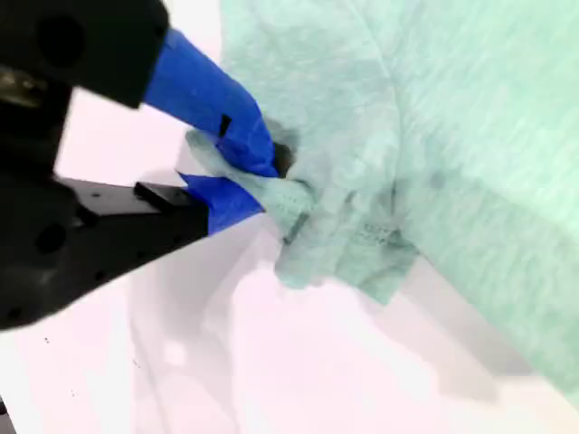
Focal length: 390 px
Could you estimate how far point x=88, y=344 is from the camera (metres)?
0.184 m
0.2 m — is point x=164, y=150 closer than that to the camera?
yep
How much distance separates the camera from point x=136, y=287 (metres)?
0.159 m
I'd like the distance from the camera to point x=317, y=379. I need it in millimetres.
115 mm
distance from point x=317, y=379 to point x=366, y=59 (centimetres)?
9.6 cm
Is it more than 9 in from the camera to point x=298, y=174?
nope
